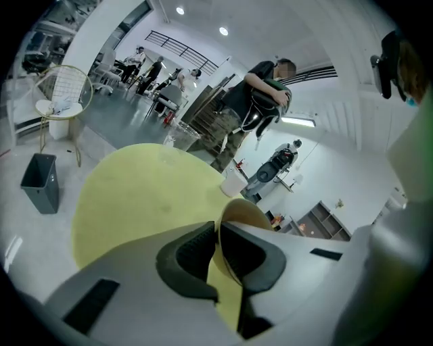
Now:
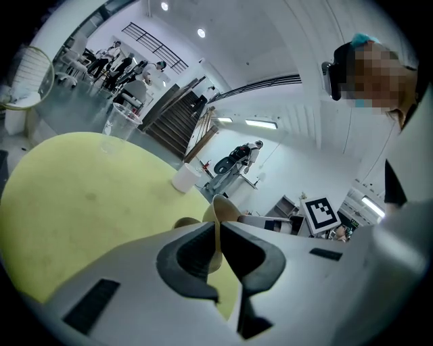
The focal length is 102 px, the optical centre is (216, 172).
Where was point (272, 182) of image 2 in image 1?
[309, 185]
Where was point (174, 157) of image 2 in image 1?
[210, 157]
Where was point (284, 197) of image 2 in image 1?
[320, 203]
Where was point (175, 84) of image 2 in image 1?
[208, 86]
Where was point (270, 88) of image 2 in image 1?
[304, 82]
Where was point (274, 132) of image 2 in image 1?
[312, 130]
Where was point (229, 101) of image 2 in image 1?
hidden
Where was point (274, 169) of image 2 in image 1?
[312, 171]
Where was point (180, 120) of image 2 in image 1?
[214, 120]
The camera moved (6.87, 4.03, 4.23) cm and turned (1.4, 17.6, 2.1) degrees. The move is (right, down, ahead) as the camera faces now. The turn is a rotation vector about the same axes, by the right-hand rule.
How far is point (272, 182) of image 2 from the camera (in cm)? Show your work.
In image 1: (309, 185)
Lens distortion: too large to triangulate
Estimated depth ≈ 209.6 cm
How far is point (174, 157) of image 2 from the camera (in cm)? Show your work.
In image 1: (210, 157)
Lens distortion: small
Corrected for the turn = (210, 157) rotated by (-1.4, -17.6, -2.1) degrees = (176, 159)
Disparity in x = 176 - 174 = 2 px, too small to triangulate
Estimated depth ≈ 232.9 cm
